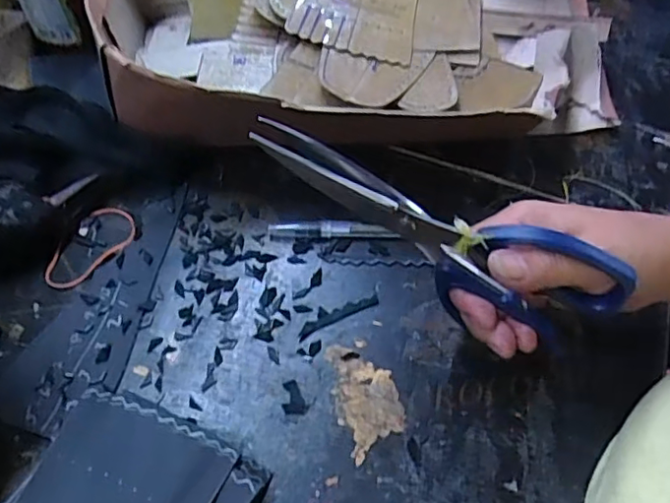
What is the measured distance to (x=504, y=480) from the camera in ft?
1.00

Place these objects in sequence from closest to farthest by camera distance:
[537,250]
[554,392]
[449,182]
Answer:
[537,250]
[554,392]
[449,182]

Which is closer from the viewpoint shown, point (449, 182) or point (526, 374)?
point (526, 374)

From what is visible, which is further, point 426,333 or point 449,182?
point 449,182

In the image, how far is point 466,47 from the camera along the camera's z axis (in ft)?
1.41

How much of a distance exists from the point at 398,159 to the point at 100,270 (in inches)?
8.24

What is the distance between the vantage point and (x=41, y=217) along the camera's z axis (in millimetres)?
361

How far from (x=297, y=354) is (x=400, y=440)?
0.08 m

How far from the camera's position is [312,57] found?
414 mm

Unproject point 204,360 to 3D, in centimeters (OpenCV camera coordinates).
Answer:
(-7.5, 6.3, 34.3)

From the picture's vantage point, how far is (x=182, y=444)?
30.2 cm

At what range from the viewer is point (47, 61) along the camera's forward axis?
43.7 cm

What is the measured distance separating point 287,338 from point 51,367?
0.13 meters

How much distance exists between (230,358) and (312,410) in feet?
0.18

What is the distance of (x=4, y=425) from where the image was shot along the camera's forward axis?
0.32 m

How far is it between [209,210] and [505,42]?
256 mm

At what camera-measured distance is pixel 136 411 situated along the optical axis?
1.025ft

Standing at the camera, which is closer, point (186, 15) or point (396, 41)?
point (396, 41)

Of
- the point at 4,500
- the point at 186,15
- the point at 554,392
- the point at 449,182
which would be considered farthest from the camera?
the point at 186,15

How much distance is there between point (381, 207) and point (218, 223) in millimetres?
150

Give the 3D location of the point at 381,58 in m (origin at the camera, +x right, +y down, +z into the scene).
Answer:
(0.033, -0.136, 0.413)

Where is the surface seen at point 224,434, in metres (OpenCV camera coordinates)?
(-0.059, 0.098, 0.321)

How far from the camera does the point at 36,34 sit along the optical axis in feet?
1.48
